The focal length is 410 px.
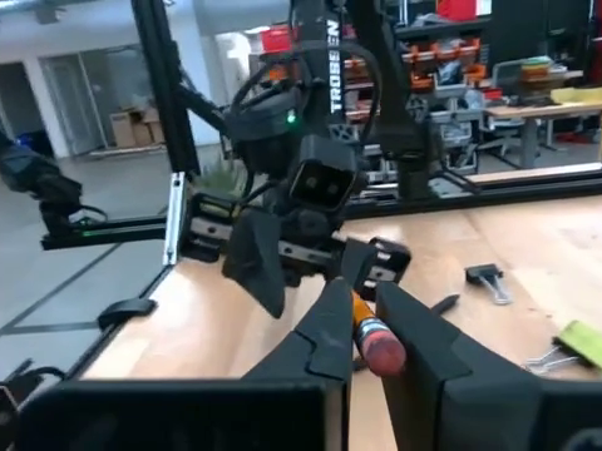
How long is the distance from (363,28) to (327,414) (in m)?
0.54

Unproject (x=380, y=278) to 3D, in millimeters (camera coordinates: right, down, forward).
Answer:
(68, 45, 340)

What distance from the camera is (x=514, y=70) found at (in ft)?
8.15

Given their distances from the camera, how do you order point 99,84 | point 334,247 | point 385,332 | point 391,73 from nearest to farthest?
point 385,332
point 334,247
point 391,73
point 99,84

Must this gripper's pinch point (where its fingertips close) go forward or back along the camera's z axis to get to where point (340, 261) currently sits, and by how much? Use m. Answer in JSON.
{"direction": "forward", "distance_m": 0.205}

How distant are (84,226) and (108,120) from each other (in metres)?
5.09

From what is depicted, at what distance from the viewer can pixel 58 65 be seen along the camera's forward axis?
16.301 ft

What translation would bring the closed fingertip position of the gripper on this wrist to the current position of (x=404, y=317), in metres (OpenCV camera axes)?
(0.004, -0.001, -0.029)

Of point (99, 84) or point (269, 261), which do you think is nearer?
point (269, 261)

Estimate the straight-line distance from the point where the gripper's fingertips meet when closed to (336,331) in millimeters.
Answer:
36

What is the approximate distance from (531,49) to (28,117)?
5.86 m

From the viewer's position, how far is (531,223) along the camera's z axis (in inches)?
21.20

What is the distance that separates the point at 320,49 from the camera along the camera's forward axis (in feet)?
1.32

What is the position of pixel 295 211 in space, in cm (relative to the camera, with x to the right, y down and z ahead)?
(-0.4, -1.1, 32.7)

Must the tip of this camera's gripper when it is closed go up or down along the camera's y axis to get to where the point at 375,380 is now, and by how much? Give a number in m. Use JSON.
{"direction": "down", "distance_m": 0.100}

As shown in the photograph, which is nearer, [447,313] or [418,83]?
[447,313]

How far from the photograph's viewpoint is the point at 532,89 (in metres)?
2.37

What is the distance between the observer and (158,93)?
0.60 metres

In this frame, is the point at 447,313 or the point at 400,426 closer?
the point at 400,426

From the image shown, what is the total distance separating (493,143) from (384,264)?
378.7cm

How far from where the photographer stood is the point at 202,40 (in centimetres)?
485.1

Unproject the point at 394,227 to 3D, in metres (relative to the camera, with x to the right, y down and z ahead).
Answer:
(0.139, 0.003, 0.593)

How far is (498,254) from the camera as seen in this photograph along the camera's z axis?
1.535 feet

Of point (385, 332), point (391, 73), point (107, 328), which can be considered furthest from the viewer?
point (391, 73)

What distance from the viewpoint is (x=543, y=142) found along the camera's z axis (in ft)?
13.48

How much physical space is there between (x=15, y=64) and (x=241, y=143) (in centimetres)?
589.4

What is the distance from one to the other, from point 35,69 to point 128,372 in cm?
580.3
